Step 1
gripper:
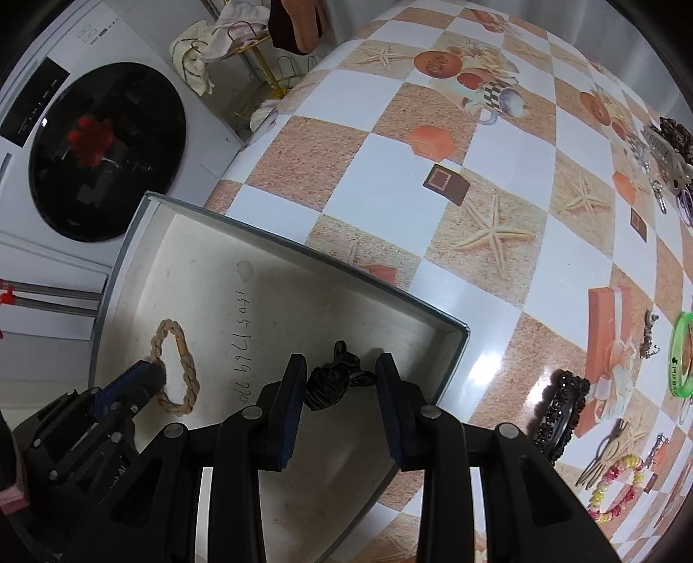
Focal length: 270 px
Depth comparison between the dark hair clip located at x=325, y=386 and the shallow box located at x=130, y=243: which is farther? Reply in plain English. Comparing the shallow box located at x=130, y=243 and the dark hair clip located at x=325, y=386, the more distant object is the shallow box.
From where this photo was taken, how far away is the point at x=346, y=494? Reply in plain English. Seen from the camera, the point at x=346, y=494 lies at a depth of 11.8 centimeters.
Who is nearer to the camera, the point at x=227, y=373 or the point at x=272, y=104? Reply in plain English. Weighing the point at x=227, y=373 against the point at x=272, y=104 for camera distance, the nearer is the point at x=227, y=373.
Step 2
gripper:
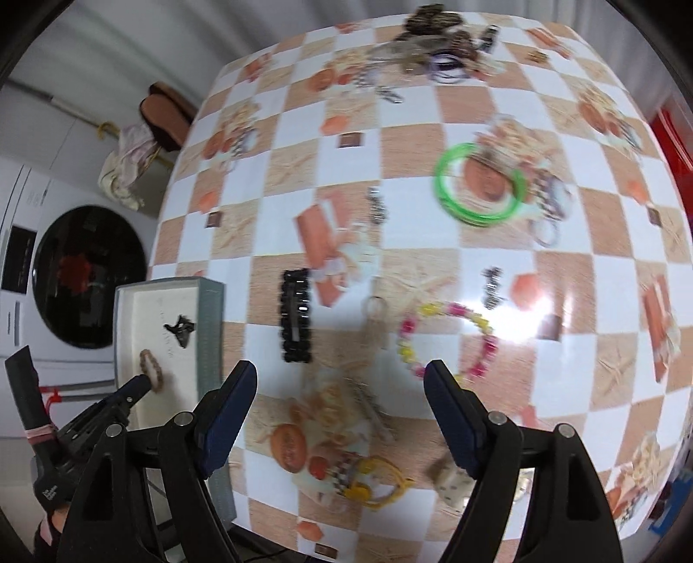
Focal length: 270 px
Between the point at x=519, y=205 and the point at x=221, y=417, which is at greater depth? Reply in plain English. Of the pair the point at x=519, y=205 and the point at x=221, y=417, the one farther out is the point at x=519, y=205.
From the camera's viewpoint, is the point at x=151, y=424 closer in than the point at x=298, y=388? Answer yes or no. no
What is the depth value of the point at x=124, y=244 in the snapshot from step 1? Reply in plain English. The range from the camera to the point at x=124, y=244 in the snapshot from step 1 is 14.0 centimeters.
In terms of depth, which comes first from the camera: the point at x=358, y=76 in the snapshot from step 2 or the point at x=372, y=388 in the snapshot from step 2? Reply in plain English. The nearer to the camera, of the point at x=358, y=76 in the snapshot from step 2 and the point at x=372, y=388 in the snapshot from step 2, is the point at x=372, y=388 in the snapshot from step 2.
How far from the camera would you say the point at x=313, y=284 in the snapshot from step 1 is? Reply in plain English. The point at x=313, y=284 in the snapshot from step 1 appears at a camera distance of 13.9 centimeters.
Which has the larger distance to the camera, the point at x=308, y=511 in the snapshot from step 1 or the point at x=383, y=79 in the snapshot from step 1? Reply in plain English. As for the point at x=308, y=511 in the snapshot from step 1 and the point at x=383, y=79 in the snapshot from step 1, the farther away is the point at x=383, y=79 in the snapshot from step 1.
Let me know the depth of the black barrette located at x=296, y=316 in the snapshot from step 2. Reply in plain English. The black barrette located at x=296, y=316 in the snapshot from step 2 appears at a camera distance of 22.4 centimeters.
